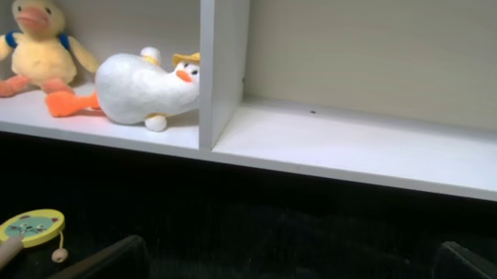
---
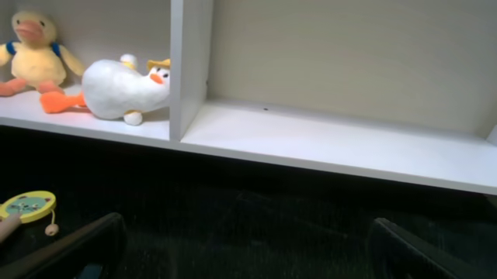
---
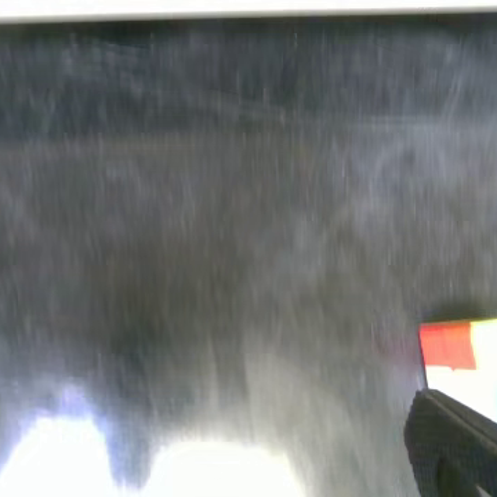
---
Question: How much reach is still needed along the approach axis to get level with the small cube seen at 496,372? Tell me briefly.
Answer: 12.1 centimeters forward.

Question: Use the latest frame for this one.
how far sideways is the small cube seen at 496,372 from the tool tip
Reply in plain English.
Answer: Roughly 16.9 centimeters to the right for the small cube seen at 496,372.

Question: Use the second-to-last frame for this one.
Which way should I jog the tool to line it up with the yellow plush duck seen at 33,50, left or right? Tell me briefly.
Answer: Hmm, left.

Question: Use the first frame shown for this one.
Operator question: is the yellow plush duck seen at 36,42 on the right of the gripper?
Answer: No.

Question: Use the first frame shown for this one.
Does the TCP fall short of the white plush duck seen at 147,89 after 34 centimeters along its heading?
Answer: No.

